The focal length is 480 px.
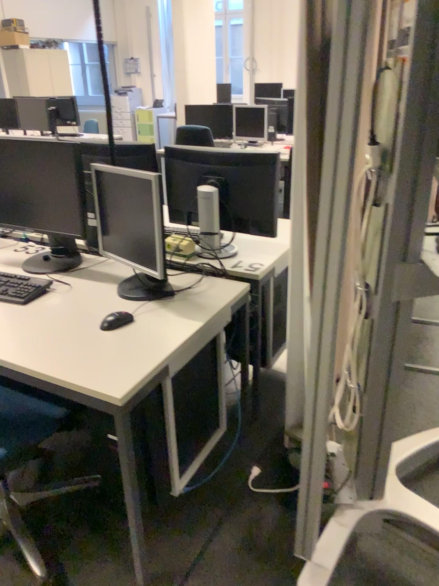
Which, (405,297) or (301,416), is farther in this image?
(301,416)

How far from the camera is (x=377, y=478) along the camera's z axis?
1.45 metres

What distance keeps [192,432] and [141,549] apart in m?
0.41

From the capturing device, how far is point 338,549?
1412mm

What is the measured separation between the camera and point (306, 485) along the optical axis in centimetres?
123

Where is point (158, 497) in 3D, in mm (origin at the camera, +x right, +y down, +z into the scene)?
(-214, 739, 1706)

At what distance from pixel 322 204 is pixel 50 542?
1.48 metres

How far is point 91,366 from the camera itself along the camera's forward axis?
136cm

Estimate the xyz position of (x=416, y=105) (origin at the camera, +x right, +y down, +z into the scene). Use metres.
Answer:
(0.42, -0.39, 1.04)

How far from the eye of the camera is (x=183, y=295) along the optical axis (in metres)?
1.77

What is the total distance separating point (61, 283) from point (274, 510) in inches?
46.0

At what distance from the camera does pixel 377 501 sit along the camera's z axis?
1.47 metres

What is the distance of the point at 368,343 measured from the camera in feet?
4.33

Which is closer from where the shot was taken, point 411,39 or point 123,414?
point 411,39

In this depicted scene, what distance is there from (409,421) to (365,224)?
1.24 metres

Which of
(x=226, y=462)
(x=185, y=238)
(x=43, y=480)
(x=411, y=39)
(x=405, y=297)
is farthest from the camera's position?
(x=185, y=238)

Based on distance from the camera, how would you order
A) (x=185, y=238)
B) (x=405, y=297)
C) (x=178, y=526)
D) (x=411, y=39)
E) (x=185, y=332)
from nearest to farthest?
(x=411, y=39)
(x=405, y=297)
(x=185, y=332)
(x=178, y=526)
(x=185, y=238)

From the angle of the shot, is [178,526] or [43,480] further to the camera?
[43,480]

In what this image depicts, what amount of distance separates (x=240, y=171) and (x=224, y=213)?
7.8 inches

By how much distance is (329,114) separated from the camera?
2.98 feet

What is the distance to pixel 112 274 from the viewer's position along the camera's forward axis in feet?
6.38

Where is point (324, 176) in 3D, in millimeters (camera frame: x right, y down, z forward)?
(208, -216, 949)

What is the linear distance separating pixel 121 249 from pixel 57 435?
0.68 metres
